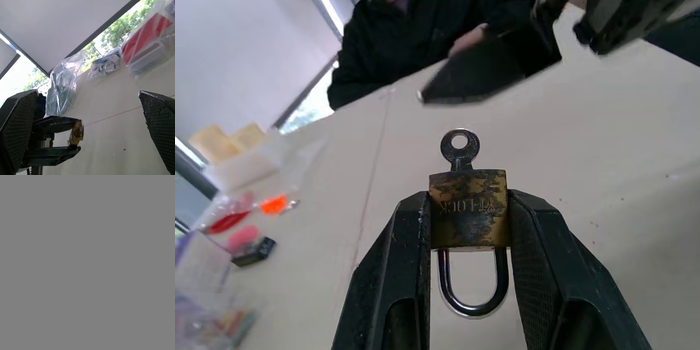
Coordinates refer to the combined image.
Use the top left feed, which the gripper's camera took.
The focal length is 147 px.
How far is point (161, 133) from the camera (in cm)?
7.6
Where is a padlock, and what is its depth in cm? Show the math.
Location: (76, 132)
Opposite edges: (74, 145), (81, 120)
Size in pixels = √((81 − 74)² + (145 − 120)²) = 26 px
Actual size ≈ 2.8 cm
Distance = focal length × actual size / size in pixels = 147 × 2.8 / 26 = 15.8 cm
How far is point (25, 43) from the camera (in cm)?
88.9
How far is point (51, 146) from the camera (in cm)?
19.4
